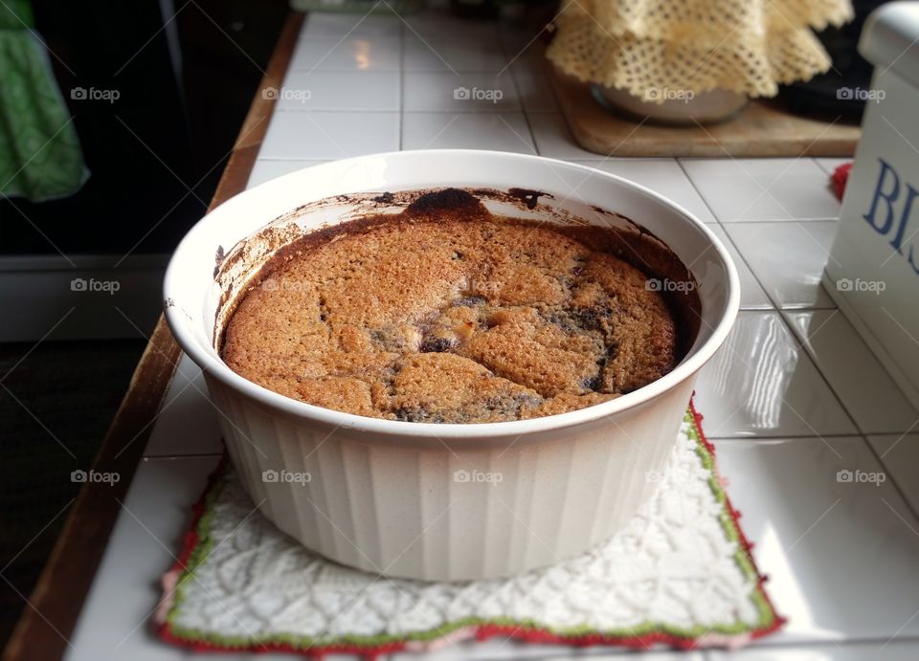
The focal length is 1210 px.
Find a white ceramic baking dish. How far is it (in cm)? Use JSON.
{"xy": [418, 461], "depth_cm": 42.6}
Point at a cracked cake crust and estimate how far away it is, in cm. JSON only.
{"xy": [455, 316], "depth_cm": 52.2}
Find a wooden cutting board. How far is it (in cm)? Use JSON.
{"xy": [702, 140], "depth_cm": 80.6}
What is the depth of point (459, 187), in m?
0.570
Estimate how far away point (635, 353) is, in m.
0.497
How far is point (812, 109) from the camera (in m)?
0.848
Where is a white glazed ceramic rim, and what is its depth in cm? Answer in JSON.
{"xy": [456, 431], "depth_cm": 41.5}
